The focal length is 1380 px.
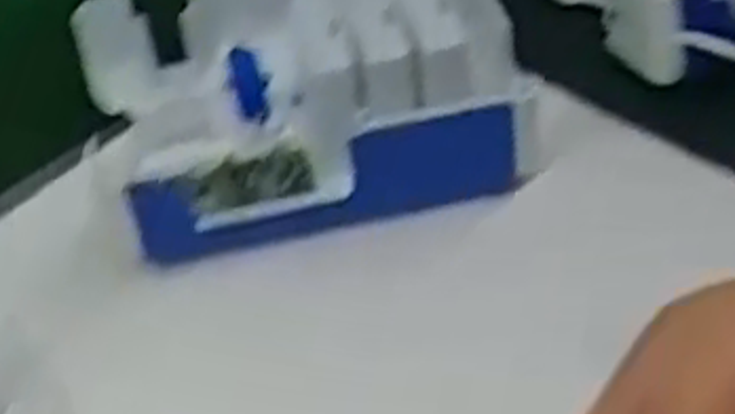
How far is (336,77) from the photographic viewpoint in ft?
1.86

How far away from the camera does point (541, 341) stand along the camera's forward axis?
560 millimetres

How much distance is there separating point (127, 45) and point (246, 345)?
16.3 cm

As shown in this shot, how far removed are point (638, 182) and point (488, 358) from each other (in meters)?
0.10

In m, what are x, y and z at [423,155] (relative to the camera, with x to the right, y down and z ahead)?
(0.023, -0.021, 0.556)

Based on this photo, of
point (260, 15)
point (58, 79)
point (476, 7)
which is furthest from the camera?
point (58, 79)

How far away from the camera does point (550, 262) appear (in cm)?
57.9

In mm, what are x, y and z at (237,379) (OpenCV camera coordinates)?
(-50, 66, 530)

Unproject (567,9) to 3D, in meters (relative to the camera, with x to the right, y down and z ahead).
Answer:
(0.098, -0.096, 0.671)

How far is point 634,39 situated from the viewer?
0.59 metres

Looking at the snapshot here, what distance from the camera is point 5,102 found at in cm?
101.9

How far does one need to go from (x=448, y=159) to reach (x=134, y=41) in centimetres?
16.1

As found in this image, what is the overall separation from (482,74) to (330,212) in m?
0.09

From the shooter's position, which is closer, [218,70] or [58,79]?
[218,70]

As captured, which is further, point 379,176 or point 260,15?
point 260,15

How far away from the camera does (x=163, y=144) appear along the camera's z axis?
0.61 m

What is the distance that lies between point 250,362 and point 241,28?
0.596ft

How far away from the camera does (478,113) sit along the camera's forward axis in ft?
1.80

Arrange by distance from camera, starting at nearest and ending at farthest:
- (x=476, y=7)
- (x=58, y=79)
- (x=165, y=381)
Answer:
(x=165, y=381) → (x=476, y=7) → (x=58, y=79)

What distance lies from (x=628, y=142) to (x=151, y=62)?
0.708 ft

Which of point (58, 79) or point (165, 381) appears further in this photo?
point (58, 79)

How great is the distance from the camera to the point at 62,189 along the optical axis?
60.1 centimetres

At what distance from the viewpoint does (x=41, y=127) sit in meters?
1.04
